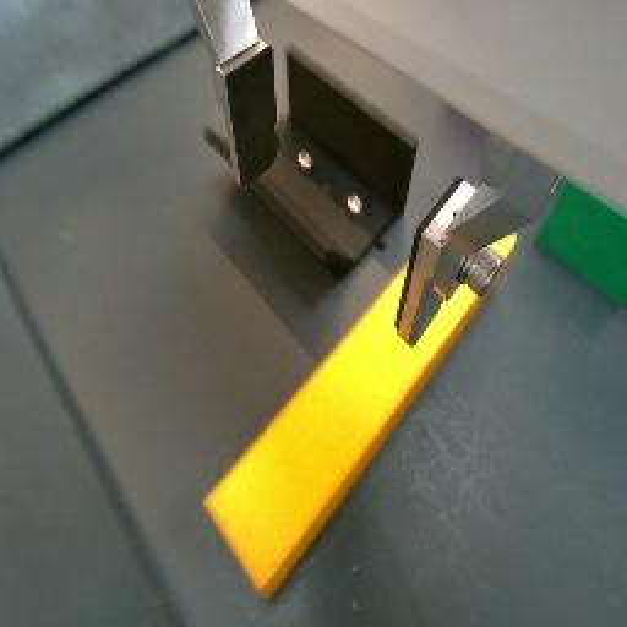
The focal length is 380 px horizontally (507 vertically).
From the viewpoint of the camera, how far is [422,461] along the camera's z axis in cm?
20.7

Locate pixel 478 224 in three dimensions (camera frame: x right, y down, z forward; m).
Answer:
(0.045, -0.018, 0.100)

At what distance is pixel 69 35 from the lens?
334 mm

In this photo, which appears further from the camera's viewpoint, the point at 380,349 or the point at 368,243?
the point at 368,243

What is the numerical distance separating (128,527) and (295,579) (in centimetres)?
8.9

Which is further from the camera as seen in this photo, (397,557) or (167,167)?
(167,167)

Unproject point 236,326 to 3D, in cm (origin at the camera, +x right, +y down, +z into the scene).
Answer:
(-4.5, 0.7, 24.6)

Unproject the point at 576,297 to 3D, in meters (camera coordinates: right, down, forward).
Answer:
(0.177, -0.008, 0.248)

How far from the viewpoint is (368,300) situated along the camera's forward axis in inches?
9.91

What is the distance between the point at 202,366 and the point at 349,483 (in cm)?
10.5

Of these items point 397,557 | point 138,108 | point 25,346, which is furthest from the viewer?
point 138,108

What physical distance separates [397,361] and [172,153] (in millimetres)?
233

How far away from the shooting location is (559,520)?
0.19 m

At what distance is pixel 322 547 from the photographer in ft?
0.63

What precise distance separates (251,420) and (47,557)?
104mm

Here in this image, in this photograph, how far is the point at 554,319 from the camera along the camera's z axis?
242 mm

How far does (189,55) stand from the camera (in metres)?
0.38

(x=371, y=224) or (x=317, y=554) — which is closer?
(x=317, y=554)

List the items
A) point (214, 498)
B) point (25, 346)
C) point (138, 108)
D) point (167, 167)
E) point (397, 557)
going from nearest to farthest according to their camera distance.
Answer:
1. point (214, 498)
2. point (397, 557)
3. point (25, 346)
4. point (167, 167)
5. point (138, 108)

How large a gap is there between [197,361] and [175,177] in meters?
0.13

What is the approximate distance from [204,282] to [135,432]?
8.4 cm

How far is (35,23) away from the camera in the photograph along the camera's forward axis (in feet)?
1.06

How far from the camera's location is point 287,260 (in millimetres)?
267
